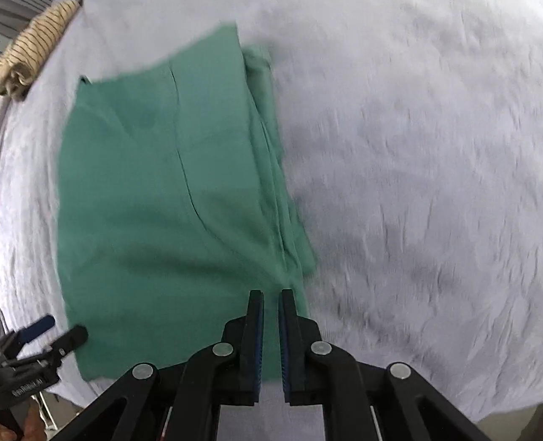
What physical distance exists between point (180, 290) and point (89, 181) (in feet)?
0.46

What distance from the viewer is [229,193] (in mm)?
157

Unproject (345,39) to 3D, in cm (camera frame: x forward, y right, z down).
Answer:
(18.0, 6.4, -15.8)

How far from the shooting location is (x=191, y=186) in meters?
0.16

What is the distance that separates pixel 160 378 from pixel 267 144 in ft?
0.47

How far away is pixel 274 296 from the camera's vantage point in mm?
147

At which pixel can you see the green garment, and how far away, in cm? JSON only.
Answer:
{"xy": [170, 198], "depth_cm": 16.7}

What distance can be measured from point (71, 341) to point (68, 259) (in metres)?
0.08

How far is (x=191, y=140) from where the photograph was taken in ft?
0.56

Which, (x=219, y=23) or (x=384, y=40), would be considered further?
(x=219, y=23)

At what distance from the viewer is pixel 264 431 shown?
158mm

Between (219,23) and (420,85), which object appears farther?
(219,23)

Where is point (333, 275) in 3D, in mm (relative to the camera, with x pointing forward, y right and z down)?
(160, 40, 35)

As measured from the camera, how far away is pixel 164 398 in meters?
0.06

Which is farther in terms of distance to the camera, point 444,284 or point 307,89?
point 307,89

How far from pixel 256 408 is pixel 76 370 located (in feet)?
0.95

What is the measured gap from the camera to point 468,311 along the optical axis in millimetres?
126

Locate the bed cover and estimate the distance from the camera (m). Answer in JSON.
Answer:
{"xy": [444, 156], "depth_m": 0.144}

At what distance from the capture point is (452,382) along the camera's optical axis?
12.0 centimetres

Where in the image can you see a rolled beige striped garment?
(35,46)
